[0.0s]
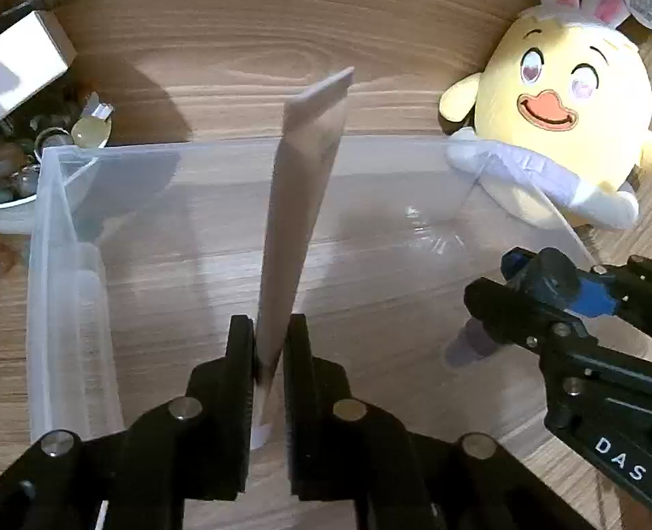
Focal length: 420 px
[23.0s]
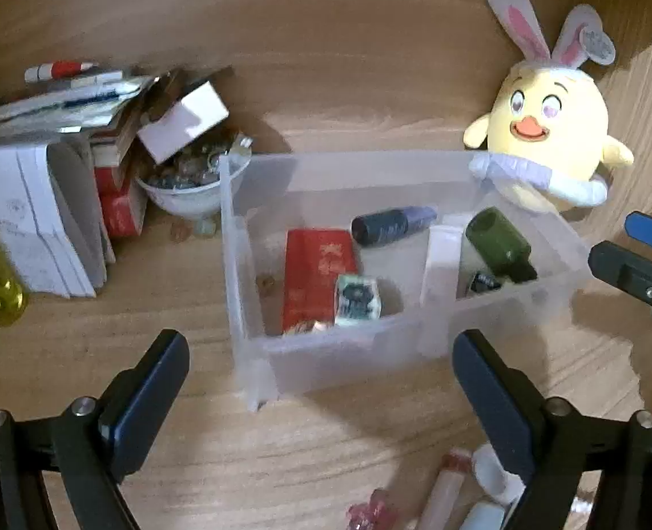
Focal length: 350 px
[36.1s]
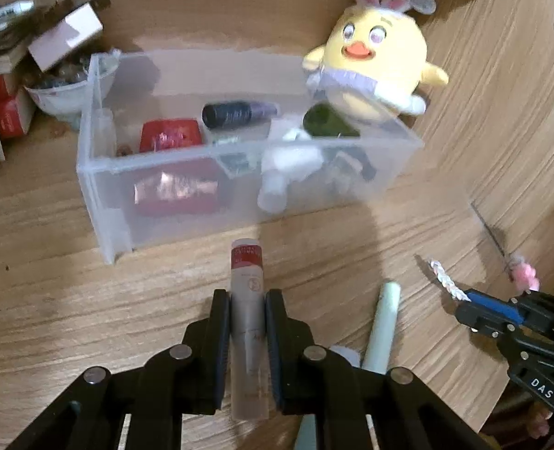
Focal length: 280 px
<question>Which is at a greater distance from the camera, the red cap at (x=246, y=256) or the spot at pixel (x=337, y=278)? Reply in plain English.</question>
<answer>That's the spot at pixel (x=337, y=278).</answer>
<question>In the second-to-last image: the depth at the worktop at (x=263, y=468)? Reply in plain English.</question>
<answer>0.17 m or so.</answer>
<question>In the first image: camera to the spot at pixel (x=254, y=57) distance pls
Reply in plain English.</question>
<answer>Depth: 0.25 m.</answer>
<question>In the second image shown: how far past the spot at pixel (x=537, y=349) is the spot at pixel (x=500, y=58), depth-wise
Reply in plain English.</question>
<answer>About 0.10 m.</answer>
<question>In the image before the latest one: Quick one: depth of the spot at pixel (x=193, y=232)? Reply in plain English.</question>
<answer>0.30 m, roughly.</answer>
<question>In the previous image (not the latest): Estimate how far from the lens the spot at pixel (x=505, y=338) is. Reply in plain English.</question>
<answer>The camera is 0.24 m from the spot at pixel (x=505, y=338).</answer>
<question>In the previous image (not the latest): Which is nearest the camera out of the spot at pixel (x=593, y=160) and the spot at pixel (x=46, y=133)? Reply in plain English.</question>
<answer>The spot at pixel (x=46, y=133) is nearer the lens.</answer>
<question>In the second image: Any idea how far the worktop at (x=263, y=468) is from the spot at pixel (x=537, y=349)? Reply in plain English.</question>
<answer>roughly 0.22 m</answer>
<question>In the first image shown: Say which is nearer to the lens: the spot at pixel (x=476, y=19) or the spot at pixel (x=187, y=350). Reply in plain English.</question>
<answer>Should be the spot at pixel (x=187, y=350).</answer>
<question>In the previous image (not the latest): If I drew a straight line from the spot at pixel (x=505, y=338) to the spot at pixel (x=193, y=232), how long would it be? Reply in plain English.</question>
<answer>0.28 m</answer>
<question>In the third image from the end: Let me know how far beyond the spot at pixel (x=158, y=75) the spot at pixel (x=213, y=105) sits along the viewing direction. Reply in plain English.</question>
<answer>Something like 0.04 m.</answer>
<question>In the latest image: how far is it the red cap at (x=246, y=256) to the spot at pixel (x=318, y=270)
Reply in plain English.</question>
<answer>0.08 m</answer>
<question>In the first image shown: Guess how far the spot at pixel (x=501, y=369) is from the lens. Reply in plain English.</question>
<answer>The camera is 0.23 m from the spot at pixel (x=501, y=369).</answer>
